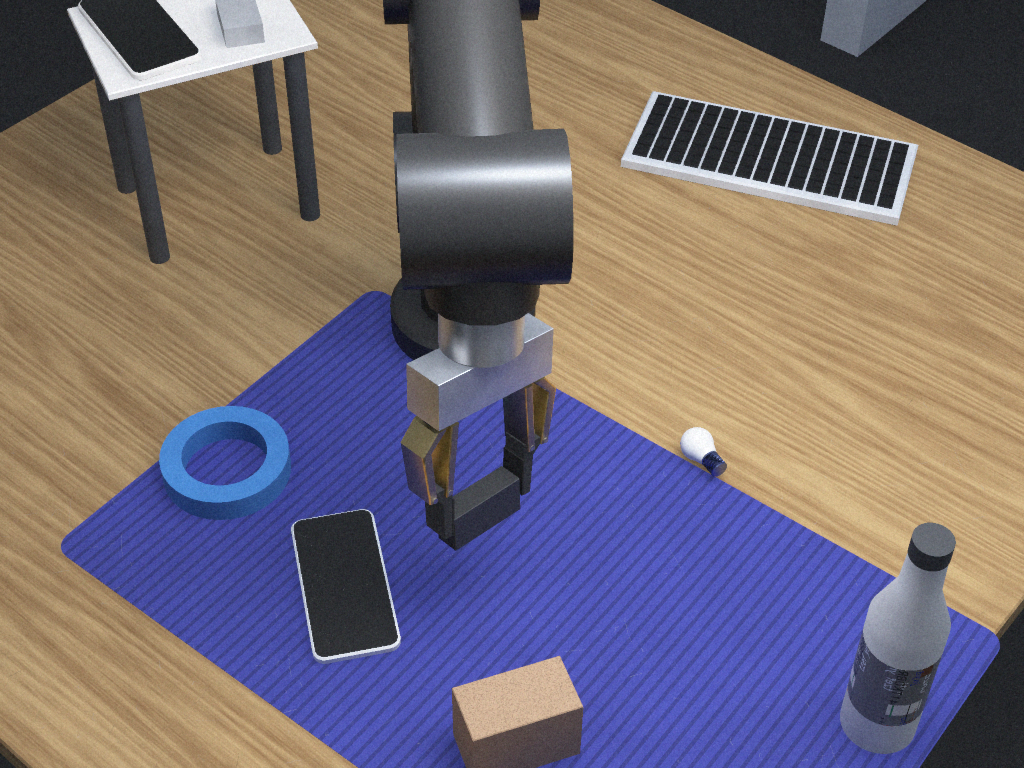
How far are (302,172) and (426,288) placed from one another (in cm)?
57.0

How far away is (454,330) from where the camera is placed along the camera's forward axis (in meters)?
1.18

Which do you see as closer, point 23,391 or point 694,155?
point 23,391

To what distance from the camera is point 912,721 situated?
49.70 inches

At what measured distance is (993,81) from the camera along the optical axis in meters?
3.24

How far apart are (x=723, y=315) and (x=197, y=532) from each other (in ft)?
1.83

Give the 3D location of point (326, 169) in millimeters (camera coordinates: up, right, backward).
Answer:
(232, -201, -1783)

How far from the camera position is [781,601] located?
4.554 ft

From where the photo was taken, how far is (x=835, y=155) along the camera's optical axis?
177.9 cm

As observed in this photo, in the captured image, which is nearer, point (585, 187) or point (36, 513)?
point (36, 513)

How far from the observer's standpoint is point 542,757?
1.27 meters

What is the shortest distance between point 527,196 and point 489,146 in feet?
0.15

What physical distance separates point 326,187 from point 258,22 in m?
0.25

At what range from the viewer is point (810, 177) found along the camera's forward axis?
5.752ft

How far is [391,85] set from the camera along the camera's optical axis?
1.89 meters

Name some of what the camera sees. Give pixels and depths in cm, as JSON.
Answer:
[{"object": "phone", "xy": [344, 586], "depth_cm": 138.5}]

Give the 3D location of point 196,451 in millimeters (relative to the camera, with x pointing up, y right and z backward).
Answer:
(-61, -287, -1499)
